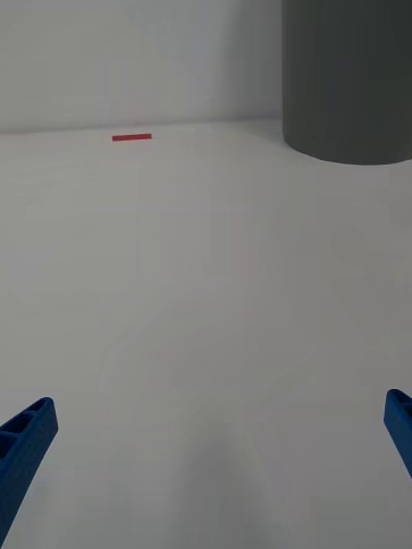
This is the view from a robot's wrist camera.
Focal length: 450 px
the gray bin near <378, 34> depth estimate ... 38.4 centimeters
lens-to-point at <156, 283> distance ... 29.9 centimeters
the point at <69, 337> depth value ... 25.8 centimeters
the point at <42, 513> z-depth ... 17.5 centimeters
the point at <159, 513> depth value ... 17.4 centimeters
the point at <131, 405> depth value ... 21.8 centimeters
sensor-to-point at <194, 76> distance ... 55.3 centimeters
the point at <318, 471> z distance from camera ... 18.7 centimeters
